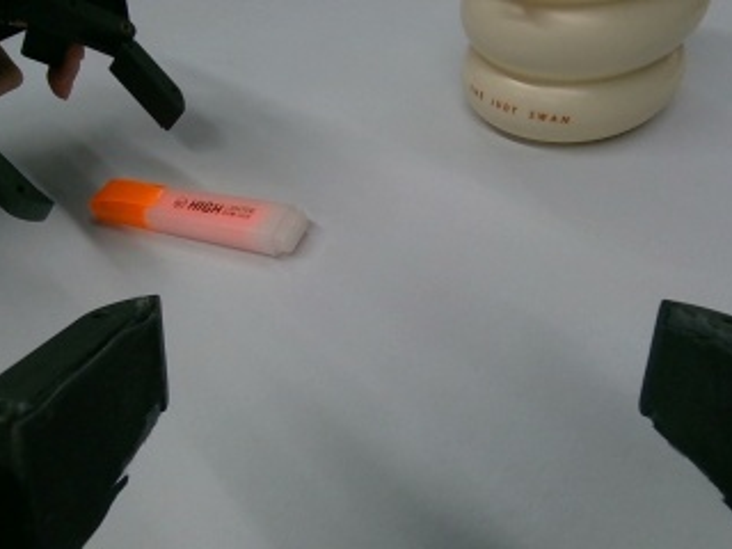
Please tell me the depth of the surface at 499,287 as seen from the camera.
approx. 193 millimetres
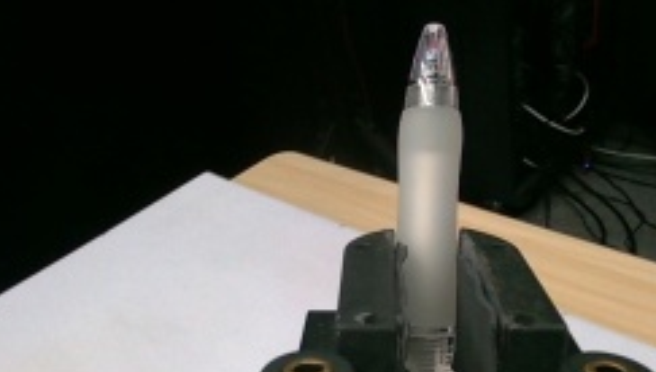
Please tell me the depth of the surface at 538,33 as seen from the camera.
approx. 1471 millimetres
